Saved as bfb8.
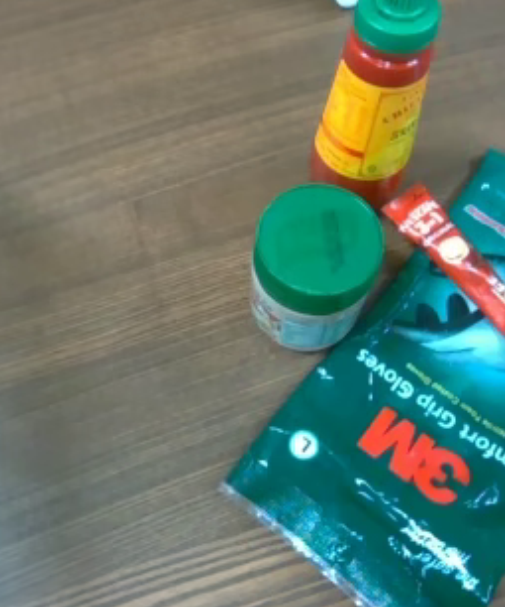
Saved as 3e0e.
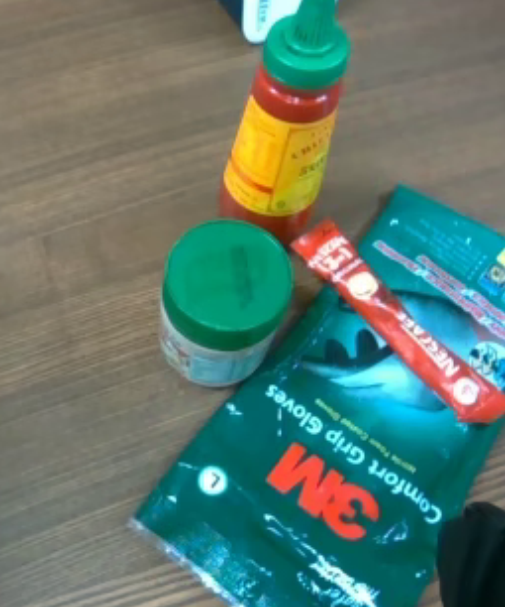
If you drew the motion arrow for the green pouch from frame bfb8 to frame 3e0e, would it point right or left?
Left.
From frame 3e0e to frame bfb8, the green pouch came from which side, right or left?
Left.
